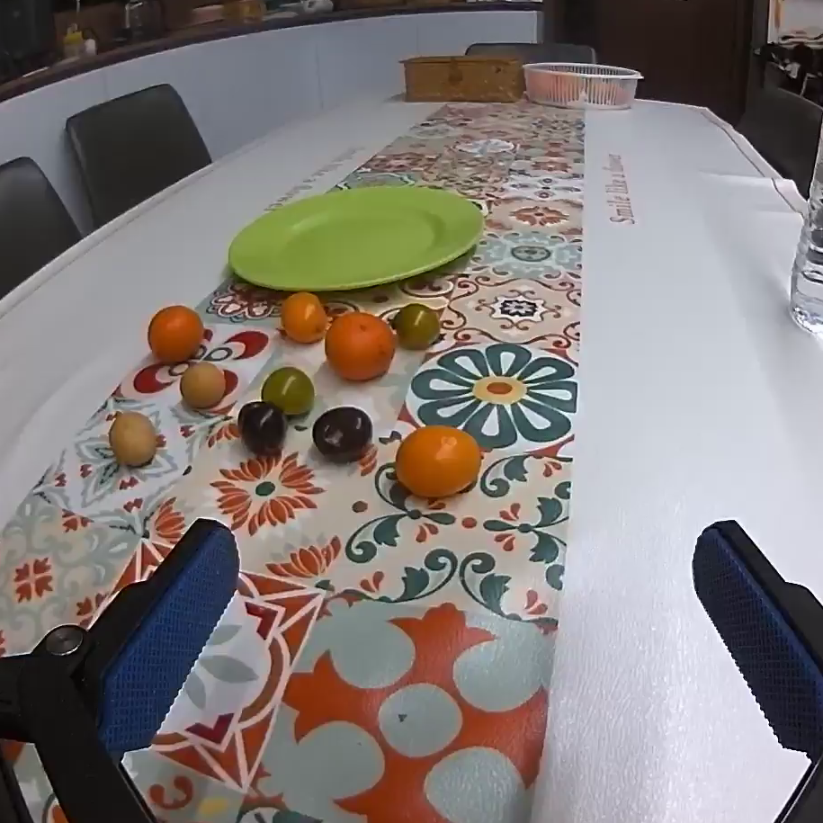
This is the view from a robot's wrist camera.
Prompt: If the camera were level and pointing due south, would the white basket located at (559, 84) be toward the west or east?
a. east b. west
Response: b. west

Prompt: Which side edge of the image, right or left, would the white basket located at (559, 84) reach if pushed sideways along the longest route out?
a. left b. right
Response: a. left

